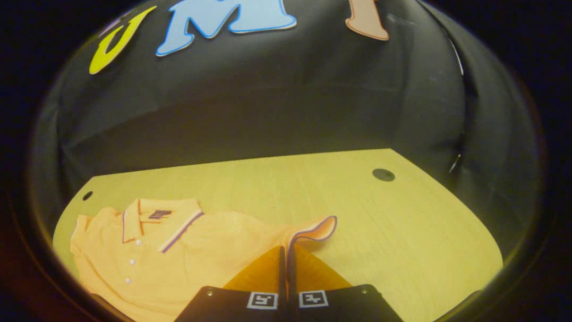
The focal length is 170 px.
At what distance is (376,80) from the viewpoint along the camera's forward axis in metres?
0.357

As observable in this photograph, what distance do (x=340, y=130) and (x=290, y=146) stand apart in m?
0.139

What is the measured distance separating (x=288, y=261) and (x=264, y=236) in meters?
0.098

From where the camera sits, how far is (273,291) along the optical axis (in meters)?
0.066

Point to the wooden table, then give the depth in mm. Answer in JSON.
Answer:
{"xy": [423, 227], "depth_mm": 185}

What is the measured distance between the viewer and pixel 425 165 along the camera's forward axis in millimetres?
429

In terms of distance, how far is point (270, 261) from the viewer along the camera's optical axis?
10.6 centimetres

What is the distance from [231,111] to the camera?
1.184ft

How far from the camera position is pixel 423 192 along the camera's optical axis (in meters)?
0.266

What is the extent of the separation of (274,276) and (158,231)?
20.8 centimetres

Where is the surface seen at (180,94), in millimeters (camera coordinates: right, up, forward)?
(-245, 184, 315)

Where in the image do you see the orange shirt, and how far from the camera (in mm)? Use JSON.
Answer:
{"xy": [178, 259], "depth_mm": 144}

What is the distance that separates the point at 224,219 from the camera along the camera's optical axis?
22.0cm

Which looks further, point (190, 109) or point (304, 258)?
point (190, 109)

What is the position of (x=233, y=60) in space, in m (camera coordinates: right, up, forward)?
(-0.112, 0.252, 0.298)

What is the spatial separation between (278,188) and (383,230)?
20.2 cm

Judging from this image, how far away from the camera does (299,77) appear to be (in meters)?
0.339

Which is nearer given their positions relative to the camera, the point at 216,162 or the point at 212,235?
the point at 212,235

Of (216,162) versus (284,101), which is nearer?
(284,101)
